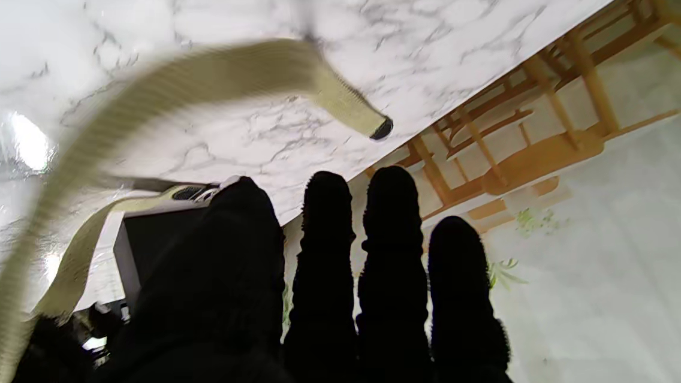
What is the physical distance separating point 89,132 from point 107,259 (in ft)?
1.290

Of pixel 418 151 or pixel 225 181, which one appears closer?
pixel 225 181

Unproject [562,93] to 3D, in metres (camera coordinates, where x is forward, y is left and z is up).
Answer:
(0.568, -0.361, 0.159)

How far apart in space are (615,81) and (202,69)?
60.4 cm

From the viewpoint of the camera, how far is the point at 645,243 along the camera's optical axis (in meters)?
0.482

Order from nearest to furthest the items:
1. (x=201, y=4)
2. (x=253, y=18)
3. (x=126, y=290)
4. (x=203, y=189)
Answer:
(x=201, y=4) < (x=253, y=18) < (x=203, y=189) < (x=126, y=290)

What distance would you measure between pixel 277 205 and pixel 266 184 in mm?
135

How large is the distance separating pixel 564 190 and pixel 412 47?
0.400 metres

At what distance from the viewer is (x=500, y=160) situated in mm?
607

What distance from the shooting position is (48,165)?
25.4 cm

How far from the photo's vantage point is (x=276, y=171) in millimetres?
455

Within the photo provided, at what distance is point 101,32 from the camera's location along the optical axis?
174 millimetres

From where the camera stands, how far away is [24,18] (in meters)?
0.151

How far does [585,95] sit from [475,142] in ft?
0.562

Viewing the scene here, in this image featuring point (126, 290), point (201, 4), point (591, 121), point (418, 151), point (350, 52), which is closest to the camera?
point (201, 4)

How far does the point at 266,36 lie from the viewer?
0.741 ft

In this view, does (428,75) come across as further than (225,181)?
No

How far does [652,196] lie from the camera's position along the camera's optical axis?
488 mm

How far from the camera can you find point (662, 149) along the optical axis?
0.493 metres

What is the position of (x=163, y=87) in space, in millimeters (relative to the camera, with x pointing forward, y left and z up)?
(229, 125, 73)

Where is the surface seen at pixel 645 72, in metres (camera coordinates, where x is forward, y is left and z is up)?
(0.515, -0.447, 0.173)

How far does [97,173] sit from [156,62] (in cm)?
15.1

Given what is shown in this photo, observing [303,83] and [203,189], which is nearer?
[303,83]
